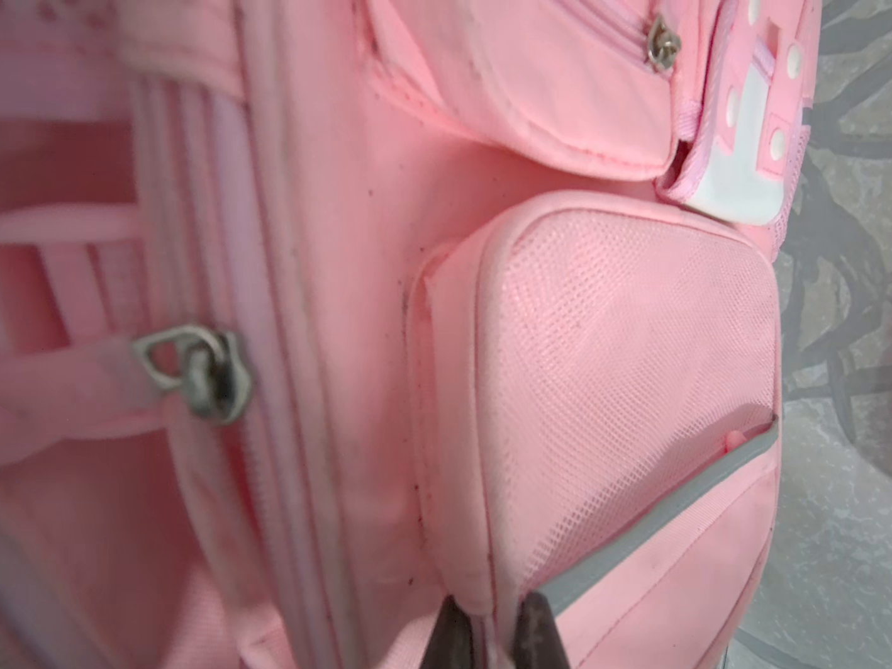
Q1. How far ahead of the fingertips is the metal zipper slider located at column 664, row 43, measured along the gripper's pointing direction? (in centimetres)
A1. 7.8 centimetres

Q2. Tell me which way, left or right, the TCP should go for the metal zipper slider located at column 664, row 43.
A2. right

Q3. What's the sideways correction so the jaws line up with the grey reflective strip located at column 601, row 562? (in centimetres)
A3. 2.8 centimetres right

Q4. The grey reflective strip located at column 601, row 562 — how far ahead of the fingertips along the approach axis? (in centimetres)
A4. 1.8 centimetres

Q5. Find the gripper-frame vertical offset from the pointing axis to the metal zipper slider located at column 664, row 43. (in centimetres)
A5. 11.2 centimetres up

